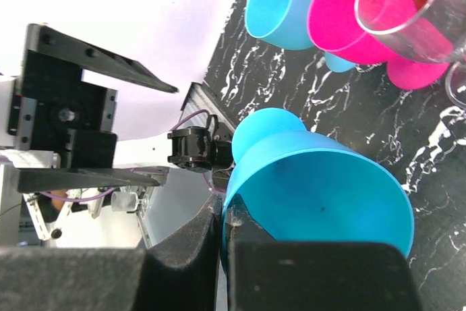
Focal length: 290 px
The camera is 15.3 in above the work surface.
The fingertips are 11.9 in off the work surface.
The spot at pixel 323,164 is 9.0 in above the work surface.
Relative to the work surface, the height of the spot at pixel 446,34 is 6.6 in.
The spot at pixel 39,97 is 14.8 in above the work surface.
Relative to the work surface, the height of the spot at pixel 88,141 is 13.0 in.
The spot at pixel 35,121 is 14.9 in above the work surface.
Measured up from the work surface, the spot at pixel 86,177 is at 13.2 in.
